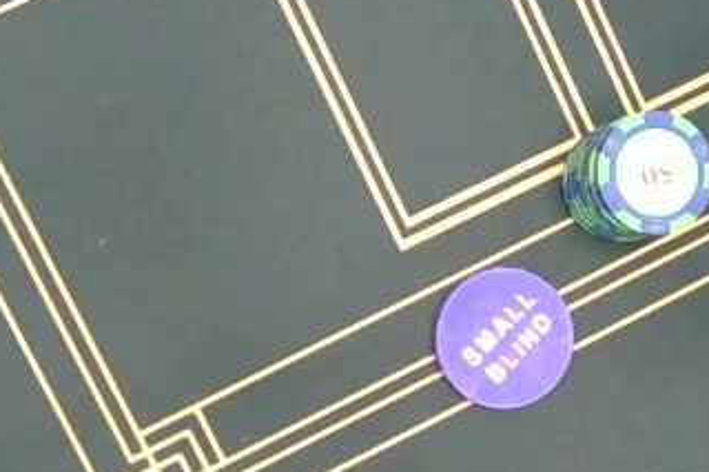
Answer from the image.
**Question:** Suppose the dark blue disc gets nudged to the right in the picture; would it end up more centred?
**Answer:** no

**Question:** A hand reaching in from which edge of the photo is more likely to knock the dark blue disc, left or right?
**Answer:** right

